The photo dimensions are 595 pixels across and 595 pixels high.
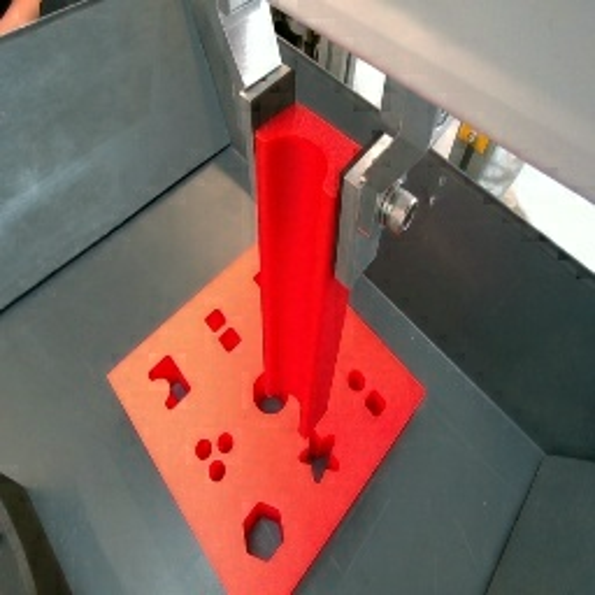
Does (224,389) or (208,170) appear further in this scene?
(208,170)

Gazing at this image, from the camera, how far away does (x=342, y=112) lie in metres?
0.44

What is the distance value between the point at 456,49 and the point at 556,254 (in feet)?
1.08

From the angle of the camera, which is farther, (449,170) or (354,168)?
(449,170)

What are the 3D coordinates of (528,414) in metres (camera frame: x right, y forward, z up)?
(0.257, 0.388, -0.095)

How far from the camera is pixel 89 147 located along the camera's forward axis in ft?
1.58

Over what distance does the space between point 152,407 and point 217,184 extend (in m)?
0.29

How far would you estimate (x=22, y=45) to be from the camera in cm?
44.2

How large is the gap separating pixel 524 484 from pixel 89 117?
2.028 feet

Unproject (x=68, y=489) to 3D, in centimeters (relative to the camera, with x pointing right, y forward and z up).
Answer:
(-21.9, 35.3, -14.2)

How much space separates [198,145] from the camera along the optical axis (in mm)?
558

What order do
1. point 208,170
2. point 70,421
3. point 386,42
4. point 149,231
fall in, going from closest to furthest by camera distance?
point 386,42
point 70,421
point 149,231
point 208,170

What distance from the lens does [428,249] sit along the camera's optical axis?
408 millimetres

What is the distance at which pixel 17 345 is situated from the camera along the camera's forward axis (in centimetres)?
41.5

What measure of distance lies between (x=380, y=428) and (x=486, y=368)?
0.15 meters

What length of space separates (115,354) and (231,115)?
32.4 centimetres

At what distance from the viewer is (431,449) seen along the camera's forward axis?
1.269 feet

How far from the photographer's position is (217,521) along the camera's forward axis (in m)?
0.30

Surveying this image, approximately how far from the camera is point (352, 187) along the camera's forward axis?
104 mm

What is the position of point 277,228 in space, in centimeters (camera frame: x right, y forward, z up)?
(-0.5, 14.5, 2.1)

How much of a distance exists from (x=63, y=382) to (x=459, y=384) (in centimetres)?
44.9

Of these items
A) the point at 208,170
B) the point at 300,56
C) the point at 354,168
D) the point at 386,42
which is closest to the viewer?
the point at 386,42

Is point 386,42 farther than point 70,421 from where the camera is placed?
No
